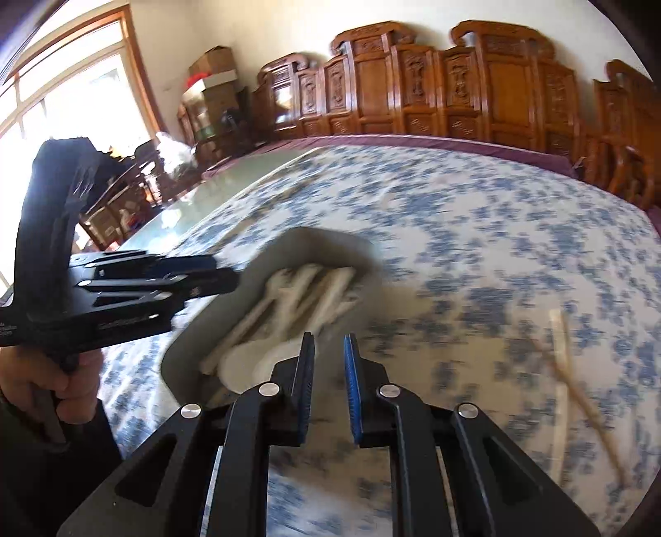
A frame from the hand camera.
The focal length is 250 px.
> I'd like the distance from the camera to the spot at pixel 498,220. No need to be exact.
11 inches
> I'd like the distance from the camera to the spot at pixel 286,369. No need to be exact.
4 inches
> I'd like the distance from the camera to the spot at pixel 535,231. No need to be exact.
10 inches
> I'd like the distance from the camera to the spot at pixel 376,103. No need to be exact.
44 inches
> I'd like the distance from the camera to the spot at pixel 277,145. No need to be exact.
59 inches
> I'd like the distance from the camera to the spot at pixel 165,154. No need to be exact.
60 inches
